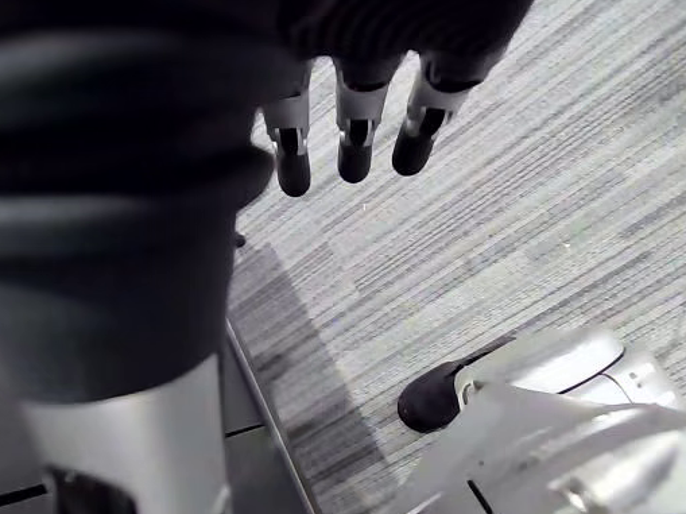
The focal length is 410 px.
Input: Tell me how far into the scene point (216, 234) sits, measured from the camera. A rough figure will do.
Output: Roughly 0.06 m.
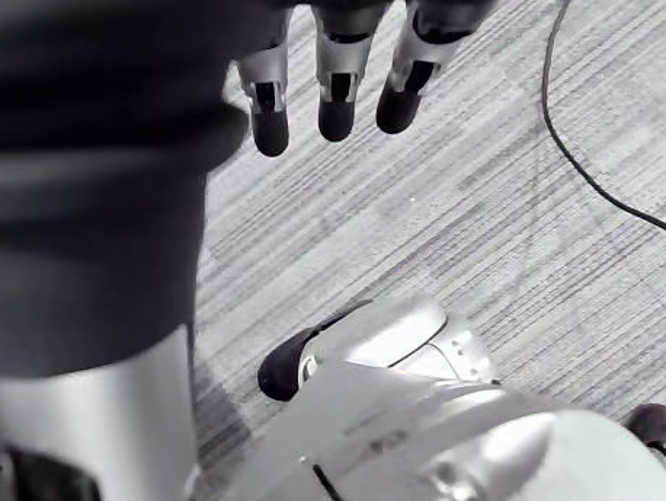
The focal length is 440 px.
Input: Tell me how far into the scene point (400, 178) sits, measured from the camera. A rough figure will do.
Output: Roughly 0.60 m.
